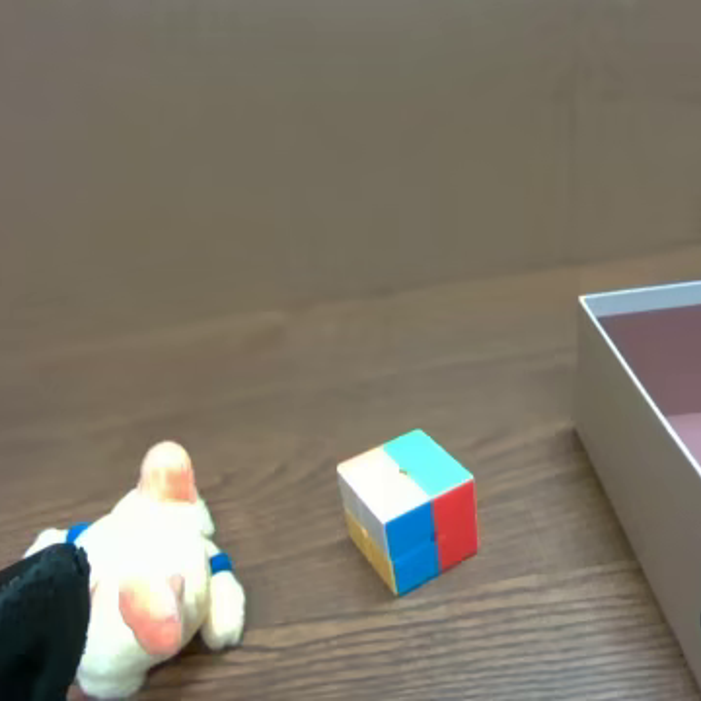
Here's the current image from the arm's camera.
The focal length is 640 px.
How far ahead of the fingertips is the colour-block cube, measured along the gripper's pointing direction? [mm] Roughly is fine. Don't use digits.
One hundred sixty-three millimetres
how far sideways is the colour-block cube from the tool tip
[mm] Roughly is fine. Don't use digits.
Three millimetres right
